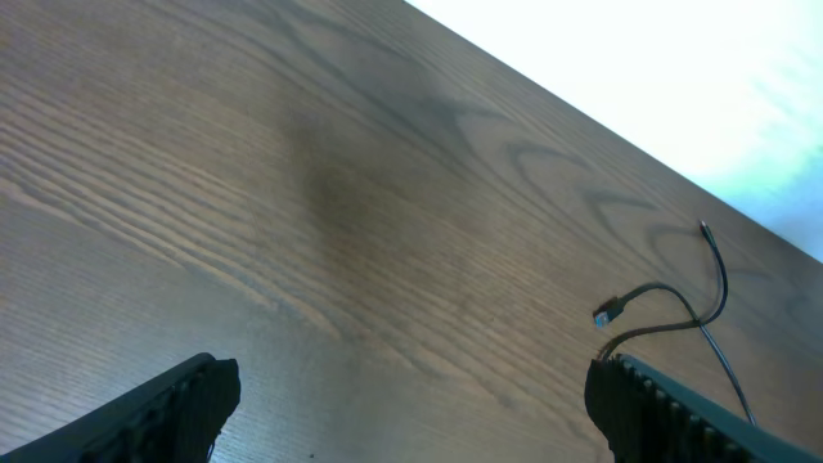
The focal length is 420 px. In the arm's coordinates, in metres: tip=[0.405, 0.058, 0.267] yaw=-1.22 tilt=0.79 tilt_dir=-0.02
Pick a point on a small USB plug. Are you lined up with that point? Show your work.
Small USB plug: at (607, 313)
Spot straight below the gripper: (299, 353)
Offset right in the image ≈ 0.322 m
Offset up in the image ≈ 0.042 m
Image right, in the arm's axes = (cos(yaw), sin(yaw)) = (cos(-1.22), sin(-1.22)) = (0.344, -0.939)
Image up, in the arm's axes = (-sin(yaw), cos(yaw)) = (0.939, 0.344)
Move = offset right × image right + offset up × image up = 0.322 × (0.344, -0.939) + 0.042 × (0.939, 0.344) = (0.150, -0.288) m
New position = tip + move = (0.405, 0.058) + (0.150, -0.288) = (0.555, -0.230) m
Distance to move = √(0.150² + (-0.288)²) = 0.325 m
Lined up (within 0.02 m)? 0.325 ≥ 0.02, so no
